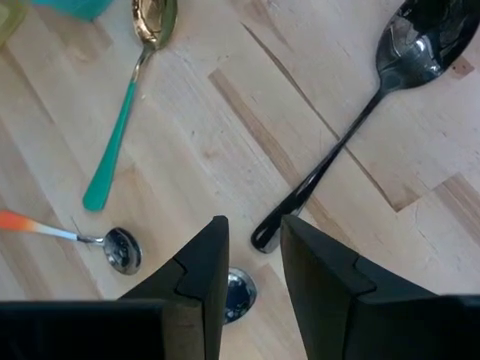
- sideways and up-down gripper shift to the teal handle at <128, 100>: 9.1 cm left and 2.3 cm up.
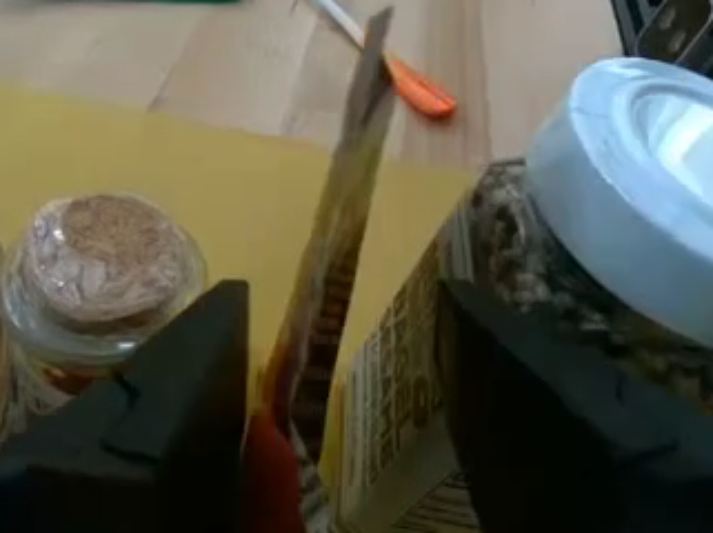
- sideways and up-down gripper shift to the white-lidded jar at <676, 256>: 3.4 cm right and 2.0 cm up.
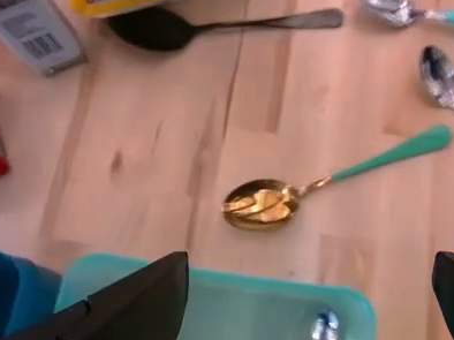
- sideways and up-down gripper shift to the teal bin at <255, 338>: 2.9 cm left and 13.2 cm down.
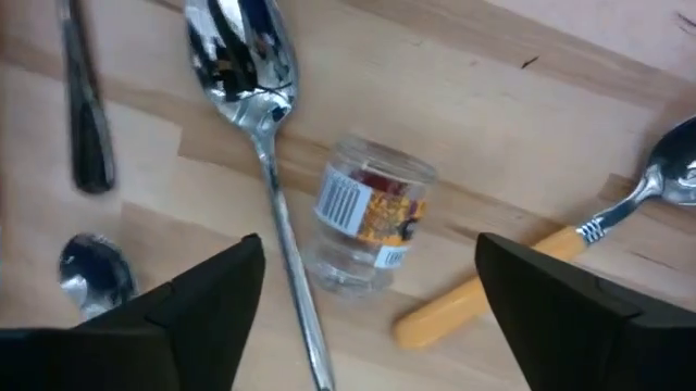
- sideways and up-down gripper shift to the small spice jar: 0.4 cm left and 0.4 cm up.
